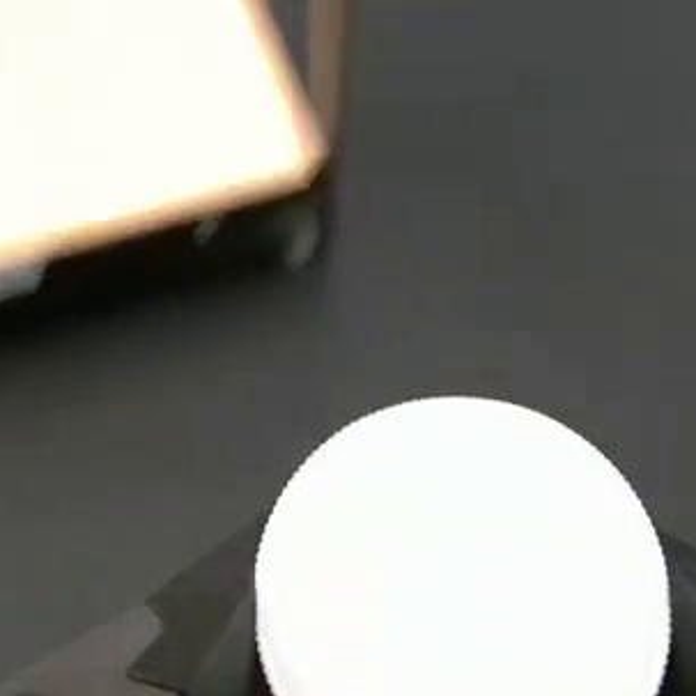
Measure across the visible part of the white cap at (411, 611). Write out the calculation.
Real size ≈ 4.1 cm
Opposite edges: (258, 611), (667, 611)
Apparent size = 667 − 258 = 409 px
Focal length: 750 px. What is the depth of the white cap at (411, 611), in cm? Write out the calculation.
Distance from the camera = focal length × real size ÷ apparent size = 750 × 4.1 ÷ 409 = 7.5 cm
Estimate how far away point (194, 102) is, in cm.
22.0
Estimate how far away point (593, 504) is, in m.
0.077
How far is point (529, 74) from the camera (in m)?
0.297
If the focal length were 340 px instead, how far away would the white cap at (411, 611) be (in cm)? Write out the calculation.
Distance from the camera = focal length × real size ÷ apparent size = 340 × 4.1 ÷ 409 = 3.4 cm
